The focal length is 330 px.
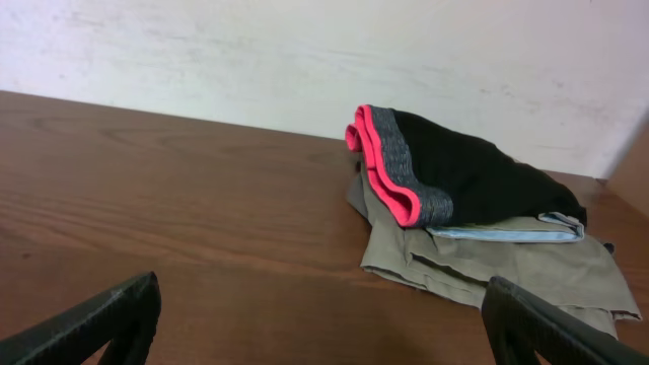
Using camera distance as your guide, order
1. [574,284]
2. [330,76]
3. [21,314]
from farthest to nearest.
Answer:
[330,76], [574,284], [21,314]

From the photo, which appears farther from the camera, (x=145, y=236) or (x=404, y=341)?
(x=145, y=236)

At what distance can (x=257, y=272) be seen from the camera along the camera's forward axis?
12.63 inches

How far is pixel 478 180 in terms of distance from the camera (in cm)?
38.3

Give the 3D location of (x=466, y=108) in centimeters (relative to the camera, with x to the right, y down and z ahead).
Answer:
(25.9, -12.8, 58.5)

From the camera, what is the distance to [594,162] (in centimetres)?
62.6

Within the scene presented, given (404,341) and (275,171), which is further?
(275,171)

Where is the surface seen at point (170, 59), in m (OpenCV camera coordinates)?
(-0.261, -0.210, 0.565)

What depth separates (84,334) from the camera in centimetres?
6.7

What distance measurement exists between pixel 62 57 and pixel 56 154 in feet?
0.782

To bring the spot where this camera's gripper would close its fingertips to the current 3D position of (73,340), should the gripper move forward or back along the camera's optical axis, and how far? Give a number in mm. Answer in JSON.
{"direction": "back", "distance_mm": 31}

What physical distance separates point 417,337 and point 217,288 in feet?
0.597

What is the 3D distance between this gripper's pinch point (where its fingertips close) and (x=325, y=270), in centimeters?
24.8

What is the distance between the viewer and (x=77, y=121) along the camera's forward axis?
0.540m

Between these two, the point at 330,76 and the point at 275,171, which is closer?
the point at 275,171

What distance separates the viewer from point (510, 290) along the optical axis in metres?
0.084

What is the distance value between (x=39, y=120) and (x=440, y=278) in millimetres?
636

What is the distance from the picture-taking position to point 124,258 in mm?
311

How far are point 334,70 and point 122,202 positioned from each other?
1.242 feet

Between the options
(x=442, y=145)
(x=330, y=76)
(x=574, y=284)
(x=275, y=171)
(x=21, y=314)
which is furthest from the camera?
(x=330, y=76)

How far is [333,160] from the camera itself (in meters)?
0.549

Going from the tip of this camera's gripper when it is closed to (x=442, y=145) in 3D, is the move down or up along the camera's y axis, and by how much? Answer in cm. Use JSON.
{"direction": "up", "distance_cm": 8.1}

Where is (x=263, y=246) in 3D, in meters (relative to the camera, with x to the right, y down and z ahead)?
(-0.063, 0.071, 0.353)

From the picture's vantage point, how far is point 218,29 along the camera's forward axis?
537mm

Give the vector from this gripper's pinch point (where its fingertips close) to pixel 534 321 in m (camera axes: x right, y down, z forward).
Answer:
(0.048, -0.003, -0.022)

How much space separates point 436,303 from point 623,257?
0.304m

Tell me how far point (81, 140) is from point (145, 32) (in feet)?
0.676
